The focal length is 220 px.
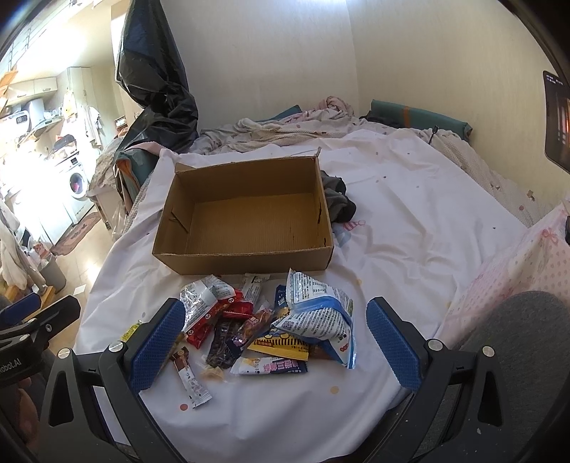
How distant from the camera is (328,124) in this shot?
1.065 meters

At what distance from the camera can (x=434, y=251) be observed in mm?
323

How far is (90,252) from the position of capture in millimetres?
1378

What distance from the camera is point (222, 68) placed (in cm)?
133.5

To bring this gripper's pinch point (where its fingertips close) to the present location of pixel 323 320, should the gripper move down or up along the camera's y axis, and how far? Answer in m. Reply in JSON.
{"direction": "down", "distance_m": 0.048}

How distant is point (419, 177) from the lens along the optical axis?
1.814 ft

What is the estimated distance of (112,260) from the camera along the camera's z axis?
418 mm

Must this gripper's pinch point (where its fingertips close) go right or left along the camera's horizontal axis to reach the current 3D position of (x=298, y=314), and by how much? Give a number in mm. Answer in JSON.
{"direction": "right", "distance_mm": 22}

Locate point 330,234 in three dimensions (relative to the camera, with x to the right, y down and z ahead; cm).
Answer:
(7.5, -0.4, 29.9)

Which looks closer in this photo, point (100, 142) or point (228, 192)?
point (228, 192)

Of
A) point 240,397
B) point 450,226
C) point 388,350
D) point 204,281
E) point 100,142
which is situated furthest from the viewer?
point 100,142

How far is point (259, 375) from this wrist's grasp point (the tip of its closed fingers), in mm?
162

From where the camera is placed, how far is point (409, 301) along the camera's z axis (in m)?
0.271

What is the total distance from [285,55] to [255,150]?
1142 millimetres

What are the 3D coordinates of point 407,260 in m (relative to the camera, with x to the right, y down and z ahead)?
(0.230, 0.041, 0.337)

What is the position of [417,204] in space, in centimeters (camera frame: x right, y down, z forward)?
(33.2, -7.7, 43.6)

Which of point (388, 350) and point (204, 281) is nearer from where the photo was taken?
point (388, 350)

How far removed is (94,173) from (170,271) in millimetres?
824

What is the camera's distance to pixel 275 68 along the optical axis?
1.401 m

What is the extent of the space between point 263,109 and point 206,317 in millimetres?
1781

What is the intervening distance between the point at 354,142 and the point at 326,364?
837mm

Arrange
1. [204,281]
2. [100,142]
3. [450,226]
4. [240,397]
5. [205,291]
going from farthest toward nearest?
[100,142] > [450,226] > [204,281] > [205,291] > [240,397]

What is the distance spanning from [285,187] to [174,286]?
292 millimetres

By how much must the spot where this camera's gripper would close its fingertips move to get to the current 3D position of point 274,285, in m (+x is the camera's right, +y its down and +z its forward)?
(-0.004, 0.041, 0.220)

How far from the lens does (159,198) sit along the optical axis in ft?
2.003

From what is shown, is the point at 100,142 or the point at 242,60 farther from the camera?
the point at 100,142

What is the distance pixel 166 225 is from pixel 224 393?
28.8 centimetres
